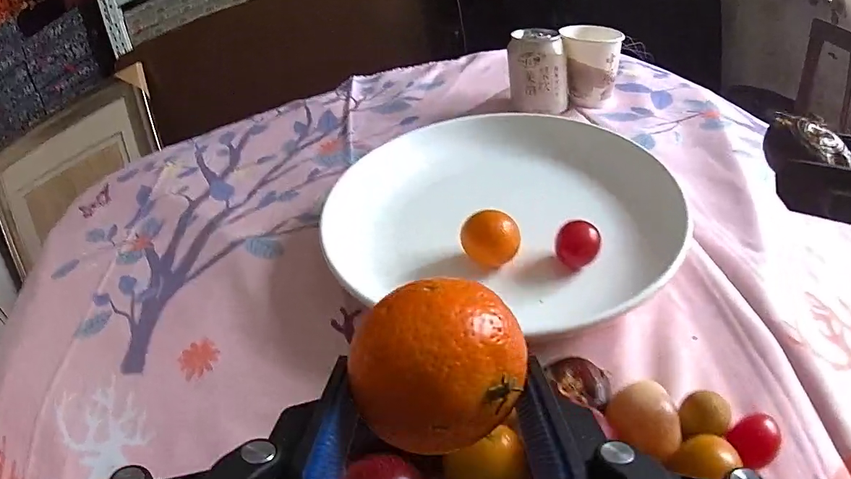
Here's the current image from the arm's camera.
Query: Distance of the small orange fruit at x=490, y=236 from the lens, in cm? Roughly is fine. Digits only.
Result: 27
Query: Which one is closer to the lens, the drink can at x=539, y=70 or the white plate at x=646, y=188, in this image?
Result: white plate
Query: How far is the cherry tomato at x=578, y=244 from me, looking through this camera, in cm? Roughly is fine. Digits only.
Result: 26
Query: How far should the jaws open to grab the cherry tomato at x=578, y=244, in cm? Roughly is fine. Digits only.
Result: 3
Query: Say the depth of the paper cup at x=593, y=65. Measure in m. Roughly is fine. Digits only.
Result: 0.43
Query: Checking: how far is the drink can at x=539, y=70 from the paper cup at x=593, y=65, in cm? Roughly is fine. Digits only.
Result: 6
